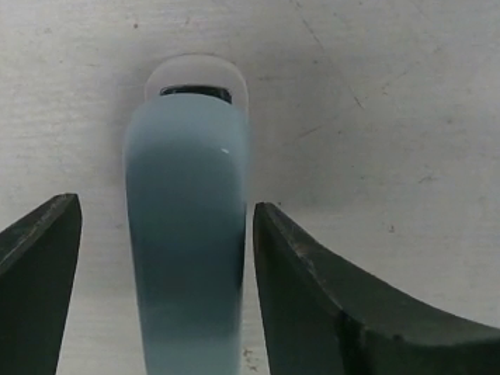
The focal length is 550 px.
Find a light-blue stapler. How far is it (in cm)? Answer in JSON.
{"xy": [186, 256], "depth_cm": 13.1}
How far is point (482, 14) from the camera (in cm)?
14.8
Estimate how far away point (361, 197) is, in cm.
17.3
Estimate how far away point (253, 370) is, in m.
0.20
